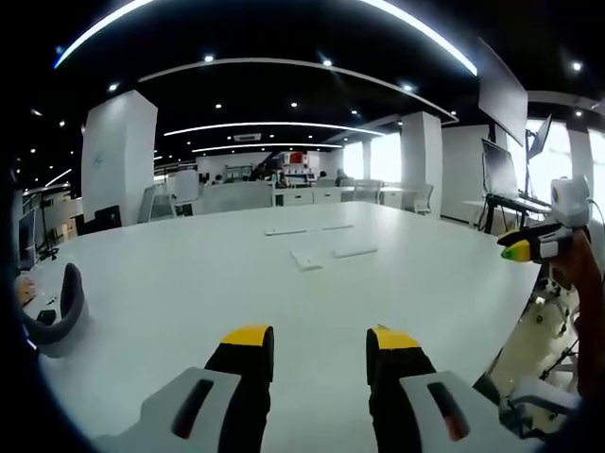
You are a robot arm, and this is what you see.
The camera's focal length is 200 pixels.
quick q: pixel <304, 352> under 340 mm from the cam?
Yes.
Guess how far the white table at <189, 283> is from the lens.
Approximately 301 mm.
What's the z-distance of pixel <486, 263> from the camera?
Approximately 332 mm.
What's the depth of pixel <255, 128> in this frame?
Approximately 4922 mm.
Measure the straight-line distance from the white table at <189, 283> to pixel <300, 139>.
Approximately 5984 mm.
